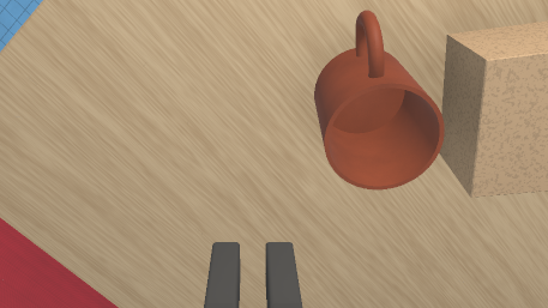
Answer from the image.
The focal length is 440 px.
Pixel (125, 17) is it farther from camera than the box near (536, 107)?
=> yep
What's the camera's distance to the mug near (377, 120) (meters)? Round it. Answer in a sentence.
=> The camera is separated from the mug near (377, 120) by 0.39 meters.
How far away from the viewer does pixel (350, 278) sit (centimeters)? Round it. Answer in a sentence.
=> Looking through the camera, pixel (350, 278) is about 48 centimeters away.
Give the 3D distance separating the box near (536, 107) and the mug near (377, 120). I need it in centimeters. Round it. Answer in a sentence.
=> Measured in 3D, the distance from the box near (536, 107) to the mug near (377, 120) is 12 centimeters.
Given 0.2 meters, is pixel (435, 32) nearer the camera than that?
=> nope
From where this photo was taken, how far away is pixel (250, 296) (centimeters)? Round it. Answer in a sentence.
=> The distance between the lens and pixel (250, 296) is 49 centimeters.
